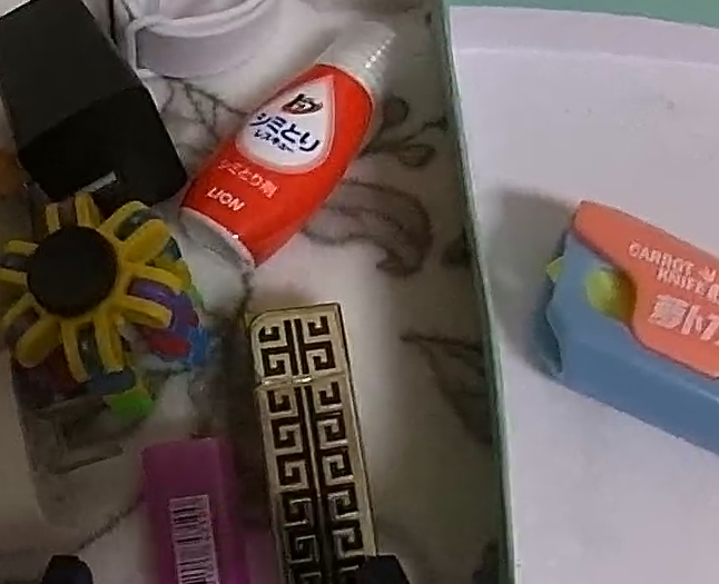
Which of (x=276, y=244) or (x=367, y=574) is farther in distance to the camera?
(x=276, y=244)

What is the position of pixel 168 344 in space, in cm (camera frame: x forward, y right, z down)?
(13.3, -3.8, 1.0)

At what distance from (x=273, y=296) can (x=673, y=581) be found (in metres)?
0.115

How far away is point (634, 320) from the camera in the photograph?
0.134 metres

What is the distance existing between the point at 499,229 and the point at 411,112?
0.040 meters

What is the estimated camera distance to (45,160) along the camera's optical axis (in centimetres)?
13.2

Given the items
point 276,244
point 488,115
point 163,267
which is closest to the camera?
point 163,267

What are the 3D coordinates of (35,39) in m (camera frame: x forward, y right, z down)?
(0.141, -0.072, -0.063)

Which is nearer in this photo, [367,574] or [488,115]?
[367,574]

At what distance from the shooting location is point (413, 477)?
0.473 ft

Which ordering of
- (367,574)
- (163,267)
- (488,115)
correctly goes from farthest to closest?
(488,115)
(163,267)
(367,574)

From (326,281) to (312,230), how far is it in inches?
0.54

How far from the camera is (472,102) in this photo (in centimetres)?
17.6

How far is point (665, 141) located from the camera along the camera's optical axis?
176 mm

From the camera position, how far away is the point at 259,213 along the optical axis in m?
0.145

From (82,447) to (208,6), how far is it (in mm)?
133

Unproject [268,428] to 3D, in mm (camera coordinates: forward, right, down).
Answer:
(132, -18, 27)

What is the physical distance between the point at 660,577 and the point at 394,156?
4.70 inches

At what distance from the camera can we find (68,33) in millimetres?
141

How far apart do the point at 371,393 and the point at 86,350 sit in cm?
6.4

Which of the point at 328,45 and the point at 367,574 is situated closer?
the point at 367,574

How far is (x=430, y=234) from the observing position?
0.541ft

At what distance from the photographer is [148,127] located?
0.142m
